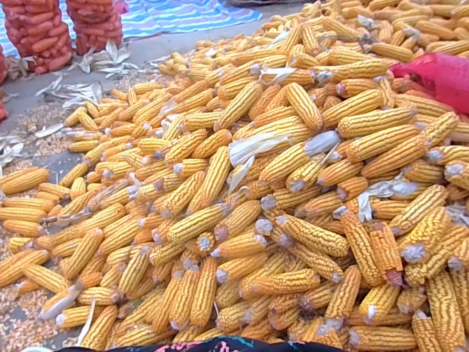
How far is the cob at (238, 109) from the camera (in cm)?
83.4
